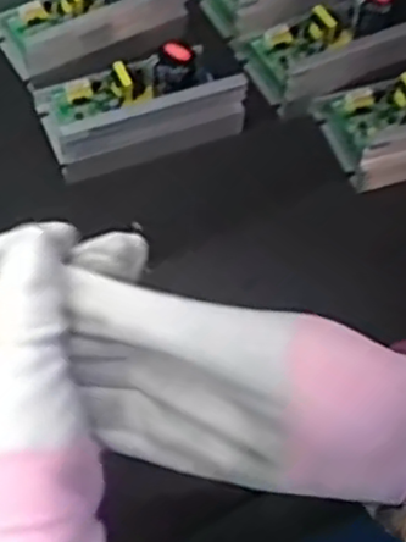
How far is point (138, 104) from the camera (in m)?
0.576
